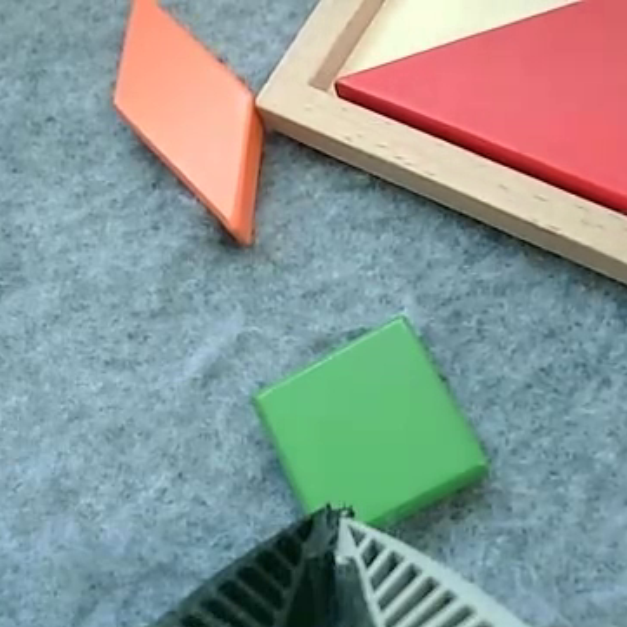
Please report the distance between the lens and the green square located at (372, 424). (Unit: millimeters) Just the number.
151

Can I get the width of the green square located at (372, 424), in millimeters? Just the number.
35

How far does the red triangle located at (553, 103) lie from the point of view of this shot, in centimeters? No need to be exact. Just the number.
16

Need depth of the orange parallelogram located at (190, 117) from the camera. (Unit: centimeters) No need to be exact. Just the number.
18

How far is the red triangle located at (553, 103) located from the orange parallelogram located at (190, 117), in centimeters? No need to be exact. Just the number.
8

